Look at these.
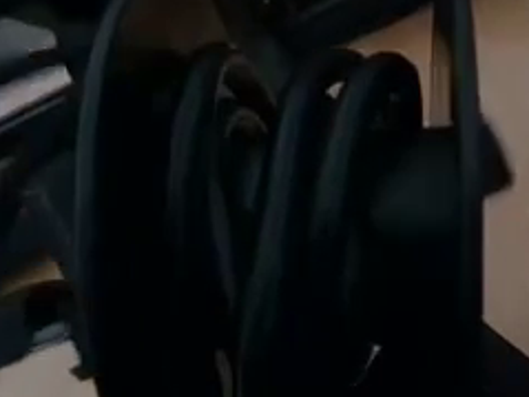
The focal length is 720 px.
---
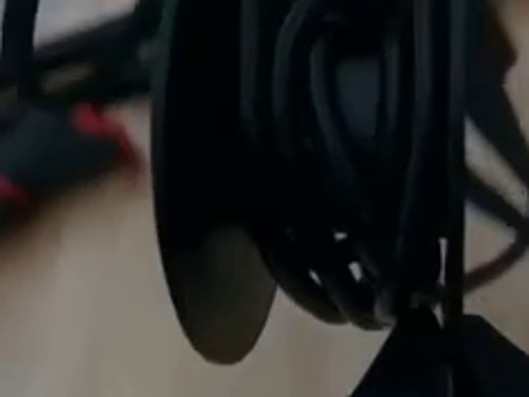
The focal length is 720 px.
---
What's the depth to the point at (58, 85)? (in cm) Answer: 54.8 cm
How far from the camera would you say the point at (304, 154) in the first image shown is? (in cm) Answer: 9.3 cm
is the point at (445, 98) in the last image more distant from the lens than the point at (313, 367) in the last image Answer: No
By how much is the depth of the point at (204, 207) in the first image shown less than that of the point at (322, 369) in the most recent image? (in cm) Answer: 25.0 cm
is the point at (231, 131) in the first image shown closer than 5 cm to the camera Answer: No
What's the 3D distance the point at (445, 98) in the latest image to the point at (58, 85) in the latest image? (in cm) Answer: 48.4 cm
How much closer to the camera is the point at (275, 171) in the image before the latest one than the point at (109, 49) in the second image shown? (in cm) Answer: 45.1 cm
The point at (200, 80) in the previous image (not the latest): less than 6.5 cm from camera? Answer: No
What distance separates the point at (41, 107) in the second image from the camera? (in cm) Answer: 48.7 cm
